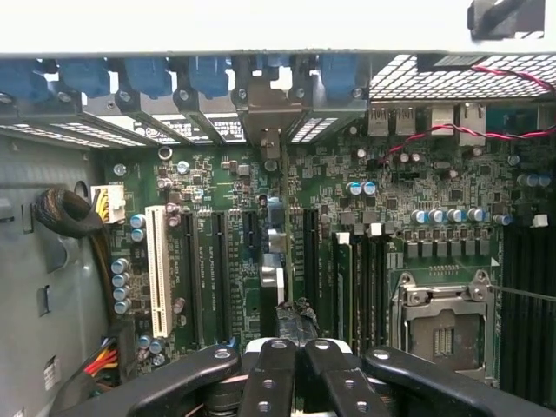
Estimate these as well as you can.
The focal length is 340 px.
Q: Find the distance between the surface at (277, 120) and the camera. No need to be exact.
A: 140 mm
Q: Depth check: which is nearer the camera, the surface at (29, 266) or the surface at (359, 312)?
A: the surface at (29, 266)
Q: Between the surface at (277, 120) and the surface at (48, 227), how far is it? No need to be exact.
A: 122 mm
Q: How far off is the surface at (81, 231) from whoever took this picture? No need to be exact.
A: 173 mm
